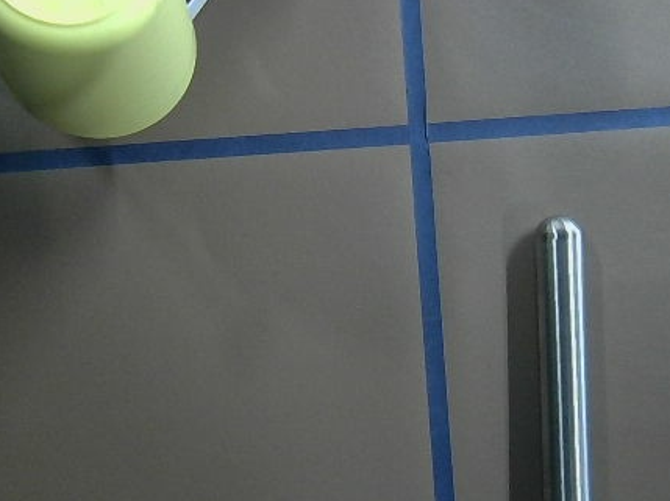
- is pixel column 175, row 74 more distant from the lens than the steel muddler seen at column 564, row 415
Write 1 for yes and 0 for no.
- 0
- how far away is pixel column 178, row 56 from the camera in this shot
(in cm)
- 26.1 cm
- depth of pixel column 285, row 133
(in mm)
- 362 mm
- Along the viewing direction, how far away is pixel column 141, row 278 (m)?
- 0.365 m
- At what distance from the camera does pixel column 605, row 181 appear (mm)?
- 358 mm
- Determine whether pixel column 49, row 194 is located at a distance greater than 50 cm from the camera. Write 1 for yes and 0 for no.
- 0
